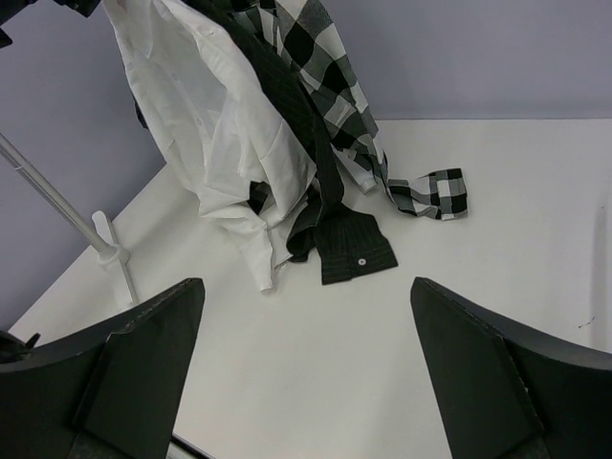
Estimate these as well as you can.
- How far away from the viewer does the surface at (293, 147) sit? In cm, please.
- about 54.6 centimetres
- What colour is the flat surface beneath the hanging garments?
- White
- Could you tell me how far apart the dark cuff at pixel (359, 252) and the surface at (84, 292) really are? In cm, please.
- about 56.3 centimetres
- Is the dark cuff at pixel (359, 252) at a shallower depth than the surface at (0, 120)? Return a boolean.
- true
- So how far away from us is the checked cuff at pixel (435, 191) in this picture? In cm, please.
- about 62.3 centimetres
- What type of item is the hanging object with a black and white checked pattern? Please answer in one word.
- Shirt
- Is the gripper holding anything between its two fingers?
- No, it is not.
